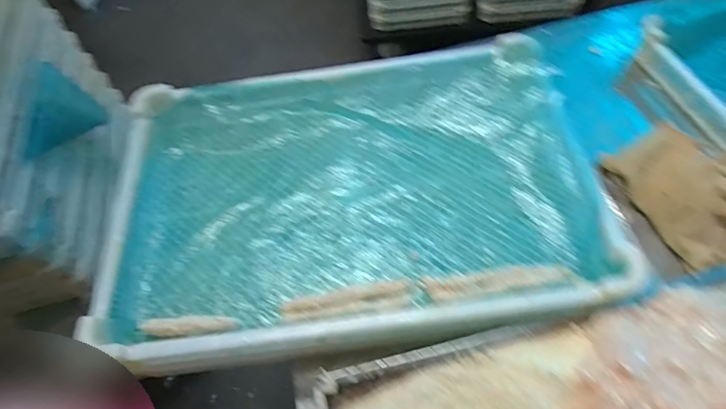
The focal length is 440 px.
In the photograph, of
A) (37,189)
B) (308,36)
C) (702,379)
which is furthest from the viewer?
(308,36)

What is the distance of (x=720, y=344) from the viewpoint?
398 millimetres

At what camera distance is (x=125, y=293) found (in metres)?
0.517

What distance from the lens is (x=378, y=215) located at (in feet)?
1.832

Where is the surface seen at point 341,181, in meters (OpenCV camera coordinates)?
(-0.028, -0.030, 0.585)

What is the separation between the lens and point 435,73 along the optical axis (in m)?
0.648

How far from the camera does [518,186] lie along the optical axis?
55.6 cm

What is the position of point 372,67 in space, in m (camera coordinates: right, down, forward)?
(0.014, -0.205, 0.650)

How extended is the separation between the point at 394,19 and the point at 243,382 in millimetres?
1526

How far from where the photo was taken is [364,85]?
64.8cm

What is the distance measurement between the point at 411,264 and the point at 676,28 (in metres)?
0.617

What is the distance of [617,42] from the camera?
0.793 m

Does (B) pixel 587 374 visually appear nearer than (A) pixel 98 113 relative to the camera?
Yes

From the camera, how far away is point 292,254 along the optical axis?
0.550 metres

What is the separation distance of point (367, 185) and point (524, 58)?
0.985ft

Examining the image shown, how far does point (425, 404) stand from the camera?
43.9 cm

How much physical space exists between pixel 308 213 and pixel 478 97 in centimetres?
29.5

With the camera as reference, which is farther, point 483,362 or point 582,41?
point 582,41

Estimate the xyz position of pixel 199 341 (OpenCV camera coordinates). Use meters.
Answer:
(-0.173, 0.144, 0.459)

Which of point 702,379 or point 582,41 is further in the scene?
point 582,41

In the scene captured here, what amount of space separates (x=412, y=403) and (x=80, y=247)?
0.740 metres

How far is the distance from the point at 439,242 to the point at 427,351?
0.439 ft

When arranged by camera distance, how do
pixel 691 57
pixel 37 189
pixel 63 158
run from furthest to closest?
pixel 63 158 → pixel 37 189 → pixel 691 57
